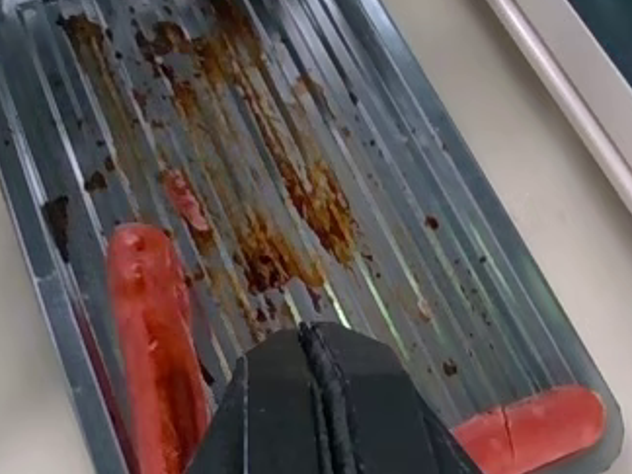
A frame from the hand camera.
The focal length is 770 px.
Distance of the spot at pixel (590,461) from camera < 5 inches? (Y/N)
N.
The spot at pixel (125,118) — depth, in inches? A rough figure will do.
Its depth is about 12 inches.
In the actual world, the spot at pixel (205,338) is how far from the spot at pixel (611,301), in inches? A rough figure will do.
Somewhere around 6 inches.
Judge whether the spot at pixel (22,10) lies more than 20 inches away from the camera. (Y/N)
N.
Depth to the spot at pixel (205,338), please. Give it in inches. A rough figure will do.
It's 10 inches away.
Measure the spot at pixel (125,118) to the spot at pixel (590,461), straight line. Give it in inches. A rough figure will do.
I get 8 inches.
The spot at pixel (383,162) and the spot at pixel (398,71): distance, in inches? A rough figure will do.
Straight line: 2 inches.
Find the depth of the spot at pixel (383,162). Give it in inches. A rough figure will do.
It's roughly 12 inches from the lens.
